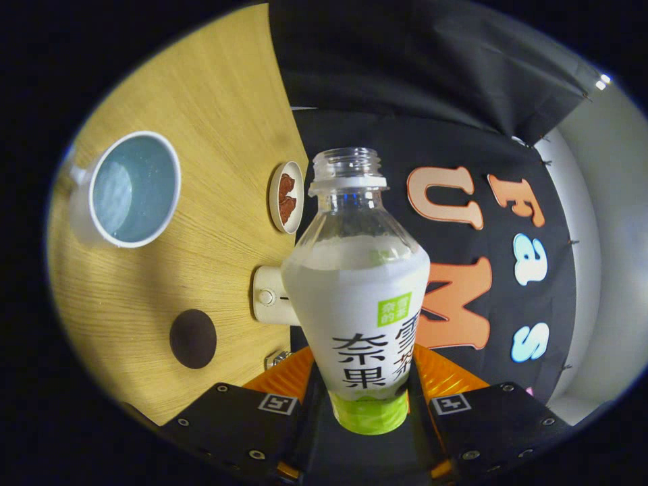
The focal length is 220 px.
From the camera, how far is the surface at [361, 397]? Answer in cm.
8.8
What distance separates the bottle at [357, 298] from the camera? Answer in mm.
66
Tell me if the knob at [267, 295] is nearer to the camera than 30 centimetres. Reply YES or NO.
NO
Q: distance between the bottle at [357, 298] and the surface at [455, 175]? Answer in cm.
88.6
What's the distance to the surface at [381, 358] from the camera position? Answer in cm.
7.7
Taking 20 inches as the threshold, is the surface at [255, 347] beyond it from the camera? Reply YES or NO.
NO
